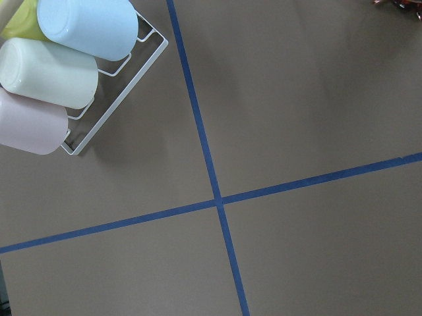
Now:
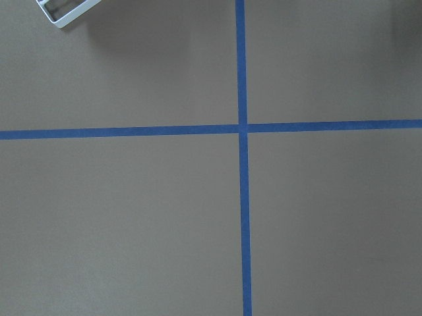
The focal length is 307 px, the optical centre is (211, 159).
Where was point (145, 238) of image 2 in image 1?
[164, 301]
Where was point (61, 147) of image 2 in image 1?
[93, 240]
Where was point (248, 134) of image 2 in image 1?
[224, 205]
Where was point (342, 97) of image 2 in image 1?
[294, 160]
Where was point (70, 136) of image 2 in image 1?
[97, 231]
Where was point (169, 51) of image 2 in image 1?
[152, 153]
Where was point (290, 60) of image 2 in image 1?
[243, 139]
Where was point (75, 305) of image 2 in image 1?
out of view
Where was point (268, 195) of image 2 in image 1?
[251, 253]
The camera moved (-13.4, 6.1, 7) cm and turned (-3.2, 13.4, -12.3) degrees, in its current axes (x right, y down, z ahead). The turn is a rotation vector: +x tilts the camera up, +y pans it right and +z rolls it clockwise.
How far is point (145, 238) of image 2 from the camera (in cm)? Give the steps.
In image 1: (164, 301)
Lens distortion: small
Without the rotation = (164, 301) rotated by (3.2, -13.4, 12.3) degrees = (59, 269)
Disparity in x = 59 − 145 = -86 px
Pixels from centre = 59 − 211 = -152 px
Depth = (focal length × move right − pixels from centre × move ahead) / disparity = (307 × (-13.4) − (-152) × 7) / (-86) = (-4113.8 − (-1064)) / (-86) = -3049.8 / (-86) = 35.5 cm
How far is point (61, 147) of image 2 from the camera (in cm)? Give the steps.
In image 1: (93, 240)
Lens distortion: small
Without the rotation = (93, 240) rotated by (3.2, -13.4, 12.3) degrees = (-12, 193)
Disparity in x = -12 − 61 = -73 px
Pixels from centre = -12 − 211 = -223 px
Depth = (focal length × move right − pixels from centre × move ahead) / disparity = (307 × (-13.4) − (-223) × 7) / (-73) = (-4113.8 − (-1561)) / (-73) = -2552.8 / (-73) = 35.0 cm
